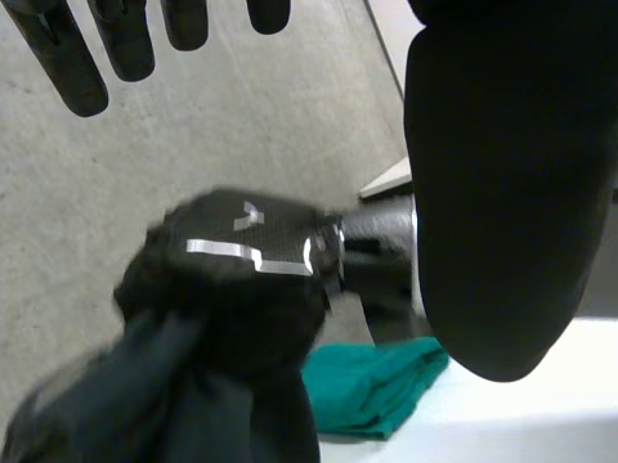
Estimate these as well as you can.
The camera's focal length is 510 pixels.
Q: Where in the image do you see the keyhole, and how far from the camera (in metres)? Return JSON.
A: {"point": null, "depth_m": null}
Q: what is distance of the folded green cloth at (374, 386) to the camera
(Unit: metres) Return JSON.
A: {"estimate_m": 0.587}
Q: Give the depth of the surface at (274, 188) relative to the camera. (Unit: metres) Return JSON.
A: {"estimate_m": 1.316}
